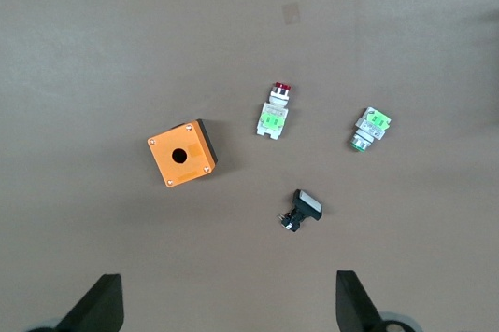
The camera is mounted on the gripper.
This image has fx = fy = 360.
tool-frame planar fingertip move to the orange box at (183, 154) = left 92 mm / up 16 mm
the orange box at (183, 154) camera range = 523 mm
